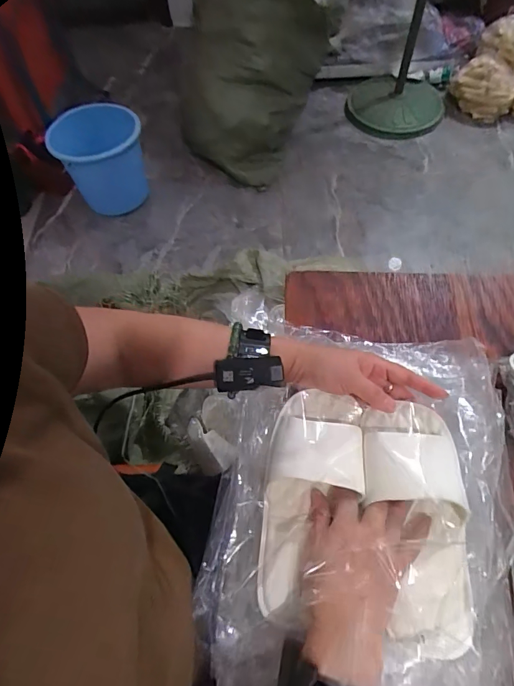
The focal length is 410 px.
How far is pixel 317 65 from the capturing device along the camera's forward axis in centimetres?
149.1

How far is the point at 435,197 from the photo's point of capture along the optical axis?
4.870 ft

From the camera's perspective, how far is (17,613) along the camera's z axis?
0.689ft

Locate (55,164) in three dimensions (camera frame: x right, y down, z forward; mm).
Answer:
(-754, -670, 1522)

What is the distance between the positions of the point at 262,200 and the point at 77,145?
2.148ft

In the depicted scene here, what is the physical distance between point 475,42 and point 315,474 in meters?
2.051

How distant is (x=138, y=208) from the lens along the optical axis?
1512mm

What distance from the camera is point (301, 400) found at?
0.460 metres

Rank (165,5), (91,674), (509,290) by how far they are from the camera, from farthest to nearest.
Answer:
1. (165,5)
2. (509,290)
3. (91,674)

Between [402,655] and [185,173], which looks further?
[185,173]

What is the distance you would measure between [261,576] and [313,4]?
152.3cm

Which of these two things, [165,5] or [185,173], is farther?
[165,5]

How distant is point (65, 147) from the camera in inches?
53.49

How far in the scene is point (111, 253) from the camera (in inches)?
66.19

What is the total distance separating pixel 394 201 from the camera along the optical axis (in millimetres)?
1513

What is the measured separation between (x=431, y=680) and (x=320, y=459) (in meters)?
0.200

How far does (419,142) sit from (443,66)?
0.360 m

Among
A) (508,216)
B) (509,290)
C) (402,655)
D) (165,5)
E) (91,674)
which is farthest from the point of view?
(165,5)

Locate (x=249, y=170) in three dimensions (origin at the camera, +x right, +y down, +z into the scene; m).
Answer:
(-0.030, -0.662, 1.558)

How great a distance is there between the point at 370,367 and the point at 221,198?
4.227ft

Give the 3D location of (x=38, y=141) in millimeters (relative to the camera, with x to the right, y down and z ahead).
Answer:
(-854, -788, 1591)

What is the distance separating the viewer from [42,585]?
0.730ft

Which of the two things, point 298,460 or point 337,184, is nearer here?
point 298,460
